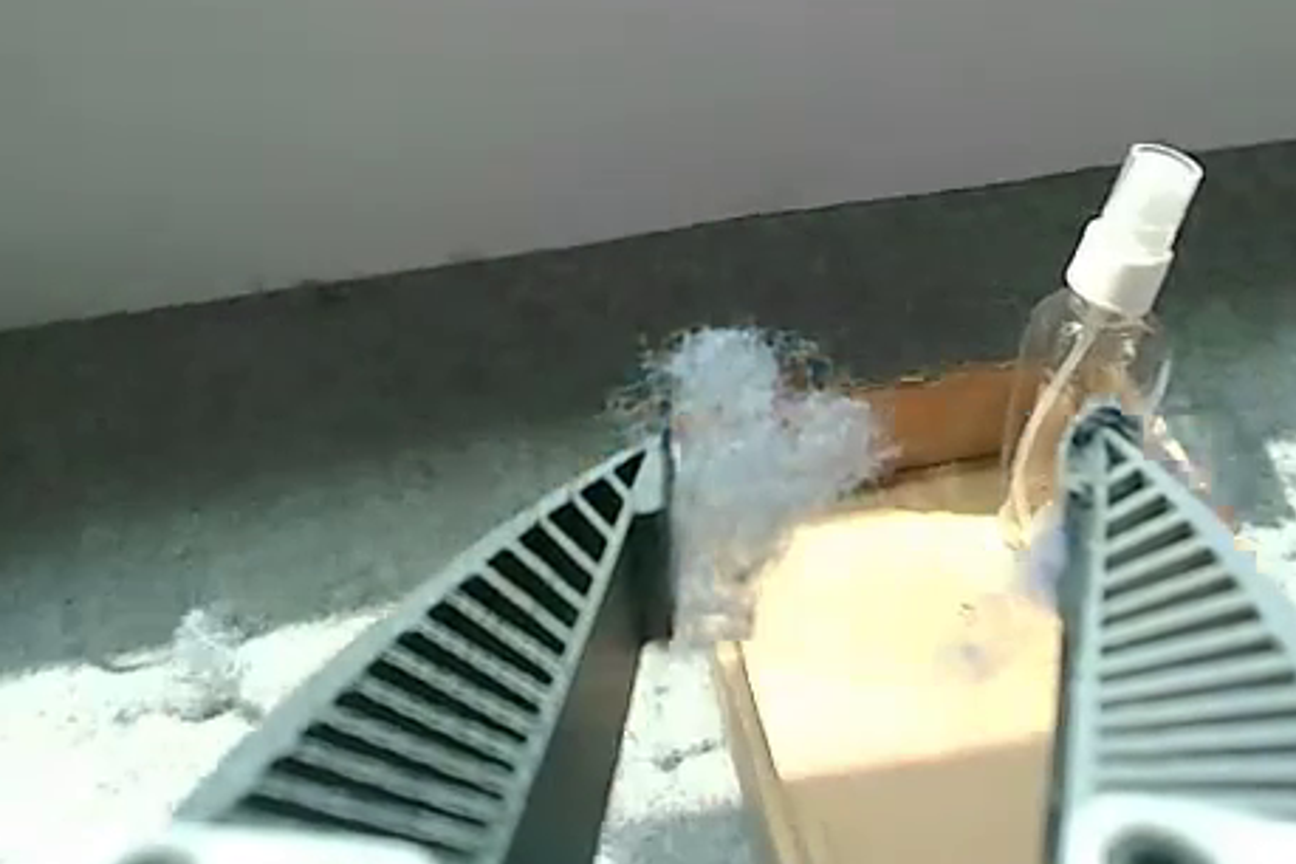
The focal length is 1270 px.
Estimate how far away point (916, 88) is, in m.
0.501
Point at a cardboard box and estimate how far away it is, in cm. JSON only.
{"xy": [888, 690], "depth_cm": 37.0}
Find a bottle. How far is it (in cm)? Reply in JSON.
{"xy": [1094, 343], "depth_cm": 34.8}
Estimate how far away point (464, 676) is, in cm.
9.9
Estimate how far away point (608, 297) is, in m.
0.490
